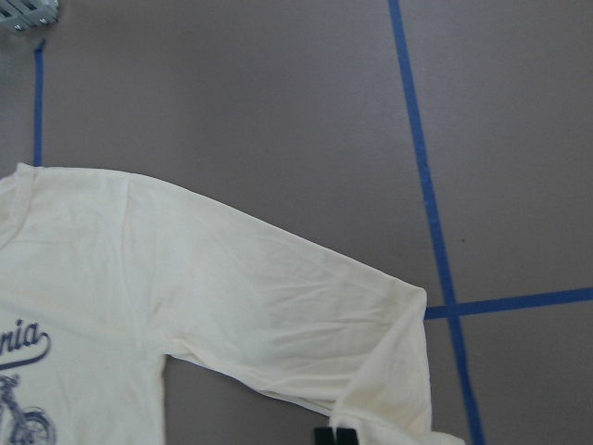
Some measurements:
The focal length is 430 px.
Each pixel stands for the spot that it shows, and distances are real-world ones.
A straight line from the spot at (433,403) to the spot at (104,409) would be 12 in long.
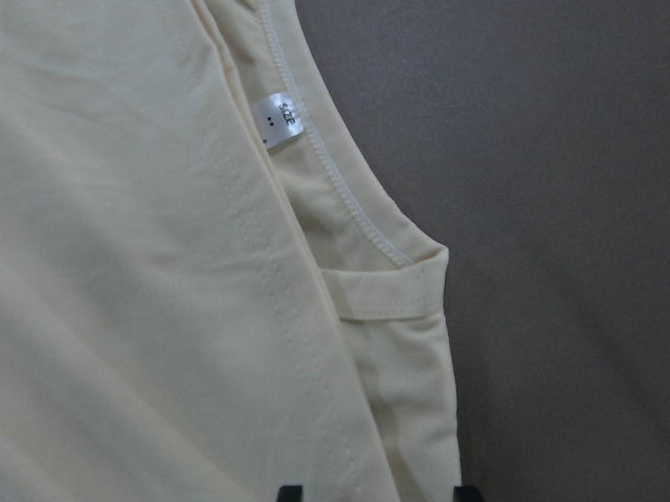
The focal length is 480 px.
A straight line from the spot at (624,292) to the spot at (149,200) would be 7 in long.
